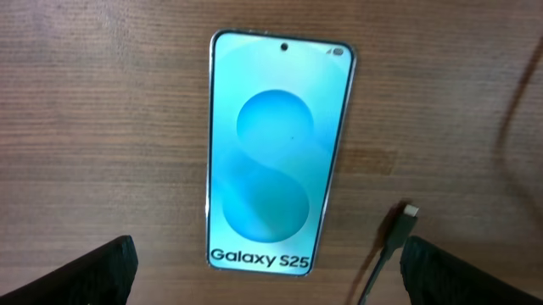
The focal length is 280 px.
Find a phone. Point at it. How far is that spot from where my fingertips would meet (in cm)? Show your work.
Where the fingertips would meet: at (269, 250), depth: about 9.5 cm
Phone: at (282, 76), depth: about 13.6 cm
Ahead = object depth - fingertip depth = 13.6 - 9.5 = 4.1 cm
Right of the fingertips: about 0.6 cm
Down from the fingertips: about -7.2 cm
Distance = sqrt(ahead^2 + right^2 + down^2) = sqrt(4.1^2 + 0.6^2 + (-7.2)^2) = 8.3 cm
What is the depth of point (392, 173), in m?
0.166
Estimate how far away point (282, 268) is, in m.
0.181
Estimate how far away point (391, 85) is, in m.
0.148
